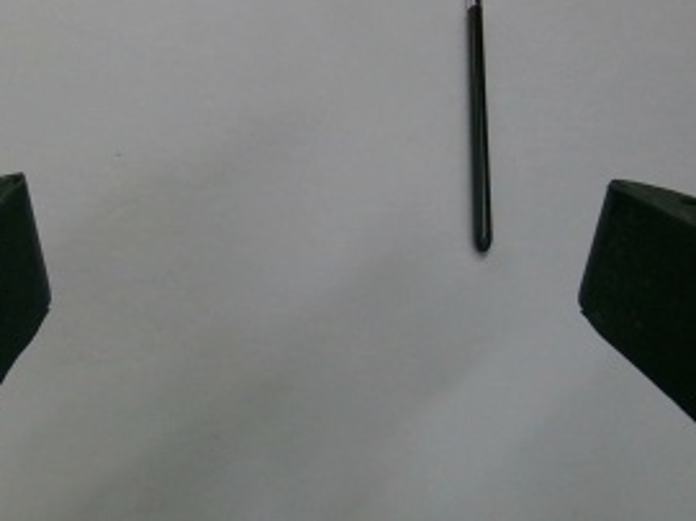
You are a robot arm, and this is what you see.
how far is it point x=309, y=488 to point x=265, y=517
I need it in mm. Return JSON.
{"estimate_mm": 13}
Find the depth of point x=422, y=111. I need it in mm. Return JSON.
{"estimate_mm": 210}
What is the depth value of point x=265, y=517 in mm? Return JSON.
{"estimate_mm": 139}
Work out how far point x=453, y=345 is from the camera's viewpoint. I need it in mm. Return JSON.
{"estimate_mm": 168}
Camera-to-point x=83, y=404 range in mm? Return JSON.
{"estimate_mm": 145}
